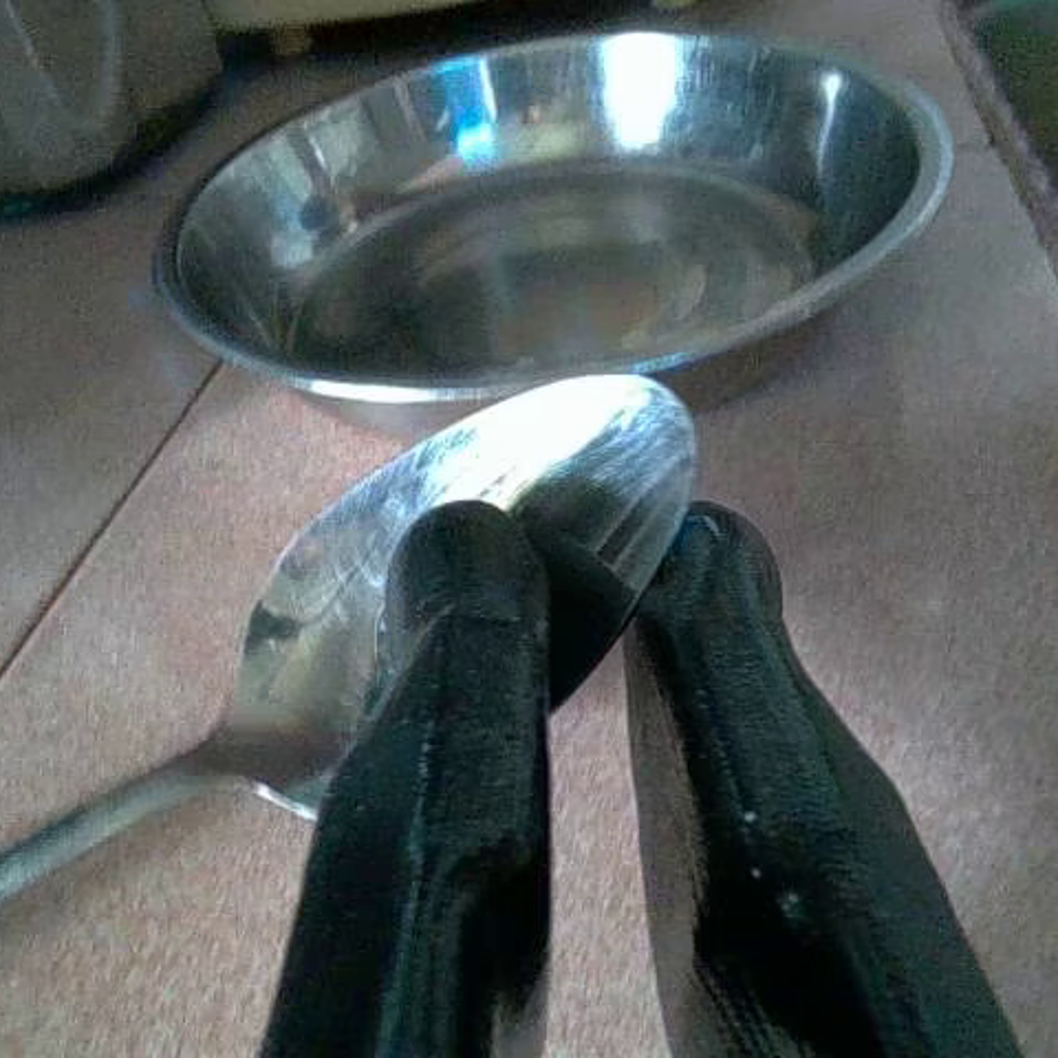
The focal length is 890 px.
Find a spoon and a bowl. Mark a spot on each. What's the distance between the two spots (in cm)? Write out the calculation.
Spoon: pixel (587, 457), depth ≈ 11.0 cm
Bowl: pixel (499, 221), depth ≈ 23.3 cm
Difference in the image plane ≈ 7.4 cm
Depth difference = 23.3 - 11.0 = 12.3 cm
Distance = √(difference in the image plane² + depth difference²) = √(7.4² + 12.3²) = 14.4 cm
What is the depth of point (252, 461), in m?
0.184
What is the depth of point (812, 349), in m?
0.182
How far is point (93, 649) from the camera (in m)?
0.154
